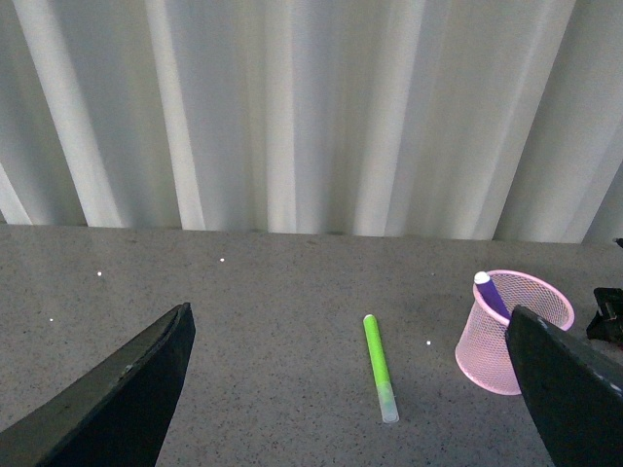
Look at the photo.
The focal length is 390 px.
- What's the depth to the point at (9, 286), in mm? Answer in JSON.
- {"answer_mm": 512}
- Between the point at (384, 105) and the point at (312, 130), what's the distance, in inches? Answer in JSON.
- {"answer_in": 4}
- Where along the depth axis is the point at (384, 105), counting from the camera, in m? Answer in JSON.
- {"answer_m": 0.53}
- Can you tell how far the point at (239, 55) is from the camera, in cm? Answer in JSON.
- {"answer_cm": 54}
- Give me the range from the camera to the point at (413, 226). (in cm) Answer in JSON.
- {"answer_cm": 68}
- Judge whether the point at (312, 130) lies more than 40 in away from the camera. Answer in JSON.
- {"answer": false}
